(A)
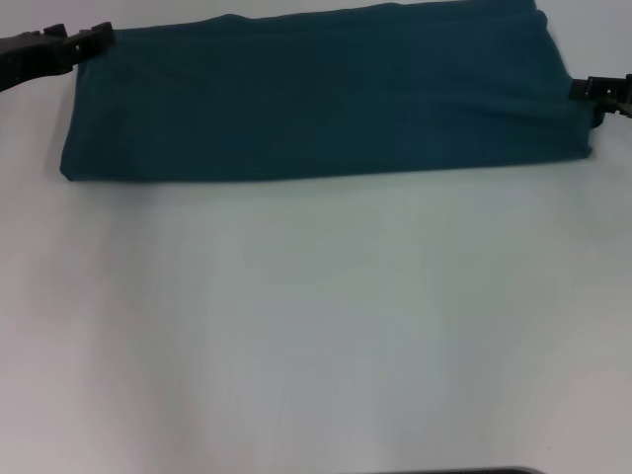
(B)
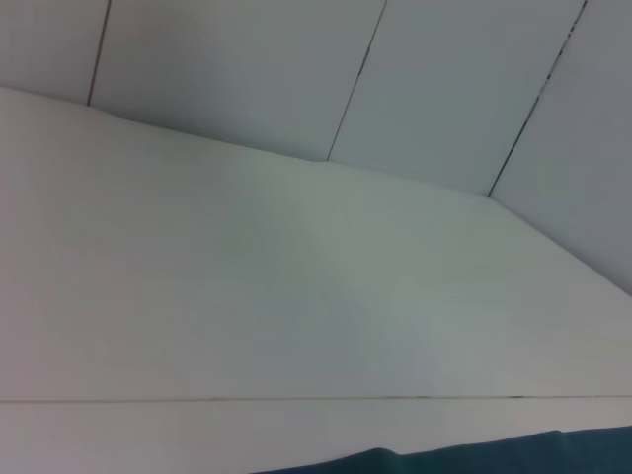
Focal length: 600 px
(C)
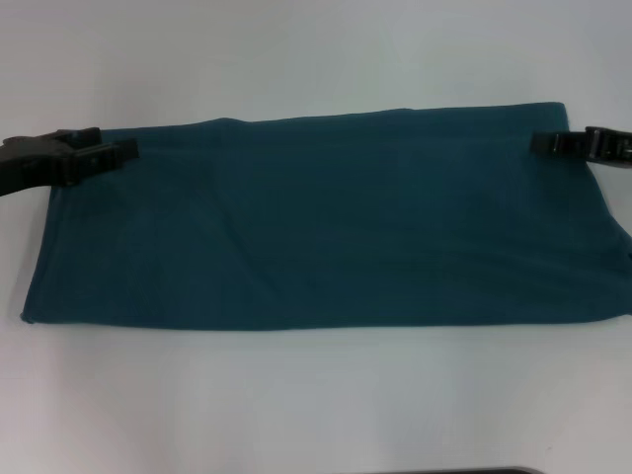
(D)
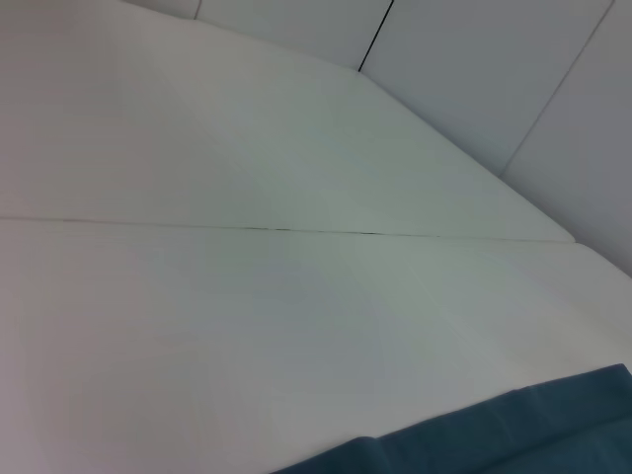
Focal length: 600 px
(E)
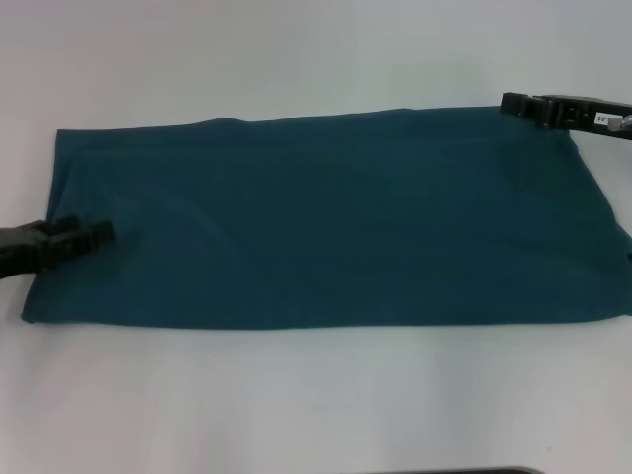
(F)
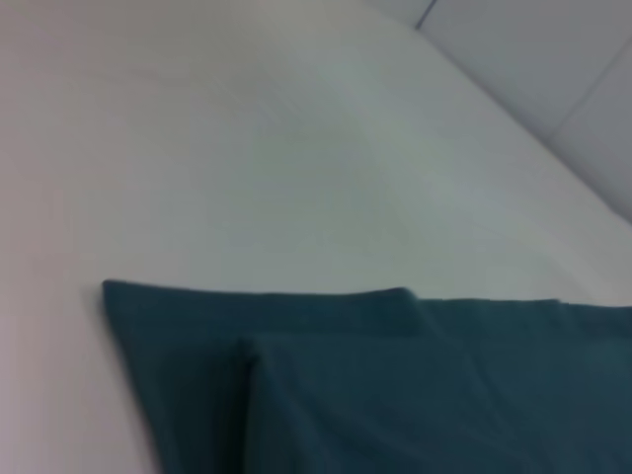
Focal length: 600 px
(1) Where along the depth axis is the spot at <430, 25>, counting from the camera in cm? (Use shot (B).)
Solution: 98.8 cm.
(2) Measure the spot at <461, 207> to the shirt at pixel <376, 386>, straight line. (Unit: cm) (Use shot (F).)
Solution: 32.8 cm.
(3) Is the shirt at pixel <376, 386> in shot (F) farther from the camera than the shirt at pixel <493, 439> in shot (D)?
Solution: No.
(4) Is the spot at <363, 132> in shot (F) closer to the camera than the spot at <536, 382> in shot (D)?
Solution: No.
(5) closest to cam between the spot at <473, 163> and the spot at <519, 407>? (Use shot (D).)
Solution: The spot at <519, 407>.
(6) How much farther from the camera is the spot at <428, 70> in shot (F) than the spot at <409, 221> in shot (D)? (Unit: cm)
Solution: 33.6 cm.
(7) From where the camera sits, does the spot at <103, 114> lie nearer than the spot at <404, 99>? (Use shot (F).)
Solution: Yes.
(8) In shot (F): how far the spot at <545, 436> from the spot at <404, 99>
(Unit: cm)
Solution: 52.5 cm.
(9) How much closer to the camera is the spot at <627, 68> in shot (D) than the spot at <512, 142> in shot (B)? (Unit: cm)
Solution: 29.4 cm.
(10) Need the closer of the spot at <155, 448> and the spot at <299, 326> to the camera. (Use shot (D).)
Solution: The spot at <155, 448>.
